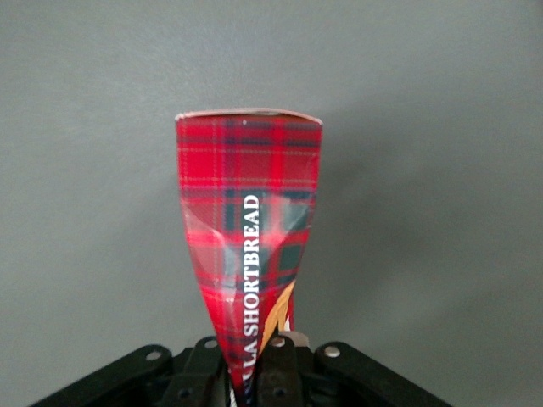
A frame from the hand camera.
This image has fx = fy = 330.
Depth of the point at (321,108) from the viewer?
about 236 mm
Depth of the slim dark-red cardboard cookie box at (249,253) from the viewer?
about 99 mm
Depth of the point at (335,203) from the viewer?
about 253 mm
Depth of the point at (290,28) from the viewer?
about 223 mm
